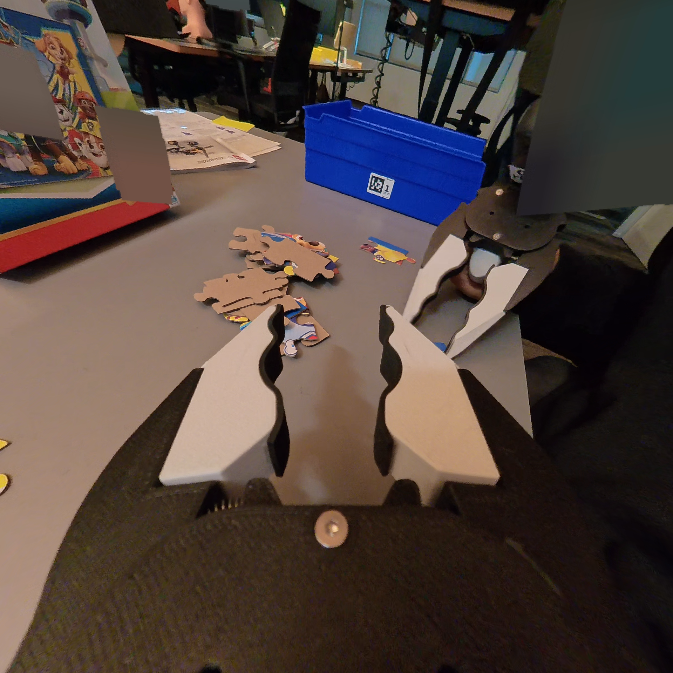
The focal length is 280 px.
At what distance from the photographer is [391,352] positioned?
0.105 m

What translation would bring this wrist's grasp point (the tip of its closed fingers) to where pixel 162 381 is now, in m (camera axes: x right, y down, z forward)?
(-0.118, 0.045, 0.038)

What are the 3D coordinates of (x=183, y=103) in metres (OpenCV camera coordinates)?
(-1.301, -1.976, 2.395)

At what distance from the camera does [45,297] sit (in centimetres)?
22.1

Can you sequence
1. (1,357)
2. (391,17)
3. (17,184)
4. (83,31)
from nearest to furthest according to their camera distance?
(1,357)
(17,184)
(83,31)
(391,17)

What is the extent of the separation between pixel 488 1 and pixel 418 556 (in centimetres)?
180.0

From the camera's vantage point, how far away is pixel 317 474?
0.168 m

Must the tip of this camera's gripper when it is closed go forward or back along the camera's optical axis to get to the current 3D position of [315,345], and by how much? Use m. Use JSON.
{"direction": "forward", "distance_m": 0.086}

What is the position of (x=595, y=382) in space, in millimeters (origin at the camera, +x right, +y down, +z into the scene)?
(266, 48, 290)

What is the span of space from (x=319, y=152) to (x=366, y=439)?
1.499 feet

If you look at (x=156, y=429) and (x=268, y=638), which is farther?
(x=156, y=429)

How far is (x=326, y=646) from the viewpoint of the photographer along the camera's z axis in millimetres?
38

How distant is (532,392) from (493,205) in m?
0.246

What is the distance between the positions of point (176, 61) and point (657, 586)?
304.8cm

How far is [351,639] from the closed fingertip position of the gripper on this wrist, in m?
0.127

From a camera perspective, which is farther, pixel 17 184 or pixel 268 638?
pixel 17 184

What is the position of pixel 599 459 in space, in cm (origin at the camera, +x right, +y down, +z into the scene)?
(20.1, 9.4, 21.6)

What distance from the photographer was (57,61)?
22.2 centimetres

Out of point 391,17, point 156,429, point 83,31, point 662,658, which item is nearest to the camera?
point 156,429

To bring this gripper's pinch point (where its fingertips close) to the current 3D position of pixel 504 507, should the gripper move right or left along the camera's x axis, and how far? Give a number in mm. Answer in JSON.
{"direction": "right", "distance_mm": 34}

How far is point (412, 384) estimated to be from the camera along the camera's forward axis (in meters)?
0.087

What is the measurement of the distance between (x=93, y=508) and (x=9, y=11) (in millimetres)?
346

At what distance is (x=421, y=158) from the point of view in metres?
0.410

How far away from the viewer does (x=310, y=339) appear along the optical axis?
9.22 inches

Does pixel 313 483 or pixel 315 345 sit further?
pixel 315 345

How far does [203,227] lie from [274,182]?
0.642ft

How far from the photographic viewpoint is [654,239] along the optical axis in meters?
2.581
